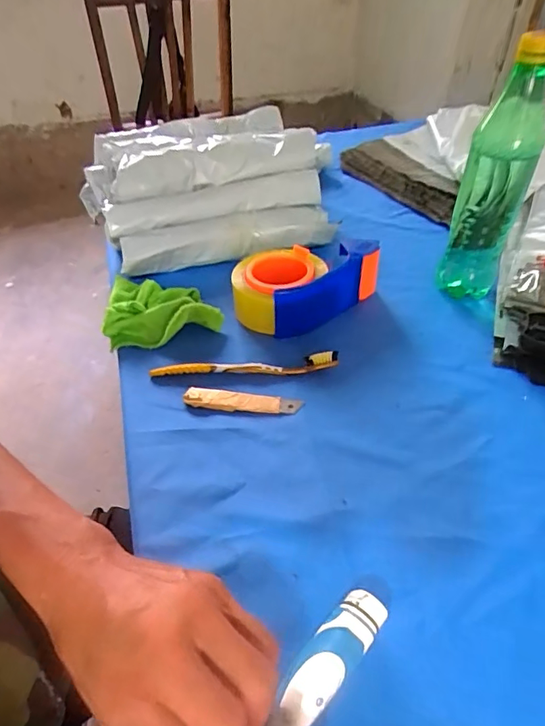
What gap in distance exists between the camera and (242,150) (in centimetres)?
66.3

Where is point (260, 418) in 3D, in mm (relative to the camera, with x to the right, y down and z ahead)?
(-12, 52, 447)

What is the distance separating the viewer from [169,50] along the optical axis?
1346 mm

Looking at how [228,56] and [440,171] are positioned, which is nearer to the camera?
[440,171]

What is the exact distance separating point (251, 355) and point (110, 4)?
121.6cm

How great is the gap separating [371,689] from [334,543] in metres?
0.097

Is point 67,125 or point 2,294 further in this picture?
point 67,125

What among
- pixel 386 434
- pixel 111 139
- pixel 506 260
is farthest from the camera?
pixel 111 139

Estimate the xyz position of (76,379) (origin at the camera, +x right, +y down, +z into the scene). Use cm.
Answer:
(-59.9, 5.2, 145.2)

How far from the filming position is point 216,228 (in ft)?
2.078

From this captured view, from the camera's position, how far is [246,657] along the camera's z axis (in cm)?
23.0

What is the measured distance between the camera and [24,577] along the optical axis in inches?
10.21

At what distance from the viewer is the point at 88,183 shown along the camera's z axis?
0.763m

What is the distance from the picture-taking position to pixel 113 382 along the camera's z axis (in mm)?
1448

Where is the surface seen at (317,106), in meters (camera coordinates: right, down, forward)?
(0.221, -1.314, 2.667)

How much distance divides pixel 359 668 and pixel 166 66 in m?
1.505

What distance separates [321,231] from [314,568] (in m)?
0.433

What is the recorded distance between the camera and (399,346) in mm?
521

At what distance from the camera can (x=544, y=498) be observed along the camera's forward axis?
1.254 feet

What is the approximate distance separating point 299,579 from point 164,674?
147 mm

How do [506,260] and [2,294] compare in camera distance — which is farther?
[2,294]

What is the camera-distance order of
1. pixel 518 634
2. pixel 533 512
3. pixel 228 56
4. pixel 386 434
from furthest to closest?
pixel 228 56 → pixel 386 434 → pixel 533 512 → pixel 518 634

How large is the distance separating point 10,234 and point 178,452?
2.290m
